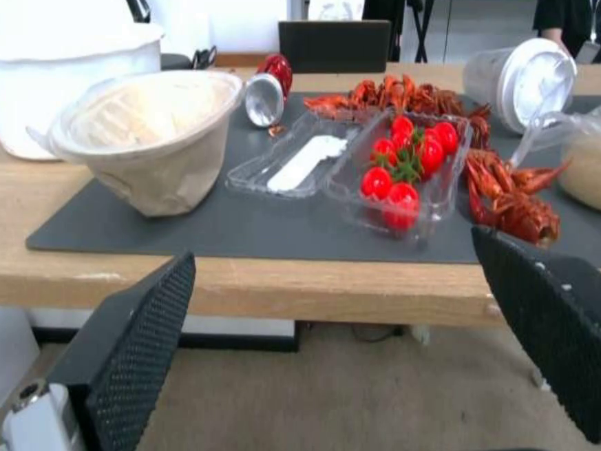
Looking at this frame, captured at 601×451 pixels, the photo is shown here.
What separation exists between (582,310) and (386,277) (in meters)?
0.17

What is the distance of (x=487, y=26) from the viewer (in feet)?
8.53

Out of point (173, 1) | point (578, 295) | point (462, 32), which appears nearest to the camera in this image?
point (578, 295)

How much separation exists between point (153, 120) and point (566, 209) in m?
0.42

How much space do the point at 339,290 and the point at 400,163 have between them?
0.466ft

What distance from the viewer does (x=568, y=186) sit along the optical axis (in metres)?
0.30

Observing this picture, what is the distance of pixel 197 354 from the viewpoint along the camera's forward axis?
120.8cm

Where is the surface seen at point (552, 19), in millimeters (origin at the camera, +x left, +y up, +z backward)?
(-1277, 783, -1656)

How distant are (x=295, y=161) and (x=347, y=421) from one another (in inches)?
32.68

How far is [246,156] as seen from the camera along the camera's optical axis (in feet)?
1.30

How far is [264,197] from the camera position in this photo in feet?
1.06

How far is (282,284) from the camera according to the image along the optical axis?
0.24 metres

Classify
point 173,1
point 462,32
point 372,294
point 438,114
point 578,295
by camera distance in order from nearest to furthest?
point 578,295, point 372,294, point 438,114, point 173,1, point 462,32

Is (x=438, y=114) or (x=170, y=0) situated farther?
(x=170, y=0)

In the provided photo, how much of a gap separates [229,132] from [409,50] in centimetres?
236.7

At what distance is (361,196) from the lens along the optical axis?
0.27 m

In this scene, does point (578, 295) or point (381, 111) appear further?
point (381, 111)

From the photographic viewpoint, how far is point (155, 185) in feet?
0.86

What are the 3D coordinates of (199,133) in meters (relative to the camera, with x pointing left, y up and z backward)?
(0.075, 0.051, -0.249)

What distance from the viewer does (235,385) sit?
1.11 metres

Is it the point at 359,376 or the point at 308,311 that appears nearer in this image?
the point at 308,311

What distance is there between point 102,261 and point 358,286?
0.669 feet

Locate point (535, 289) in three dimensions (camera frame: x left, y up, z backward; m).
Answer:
(-0.061, -0.012, -0.086)
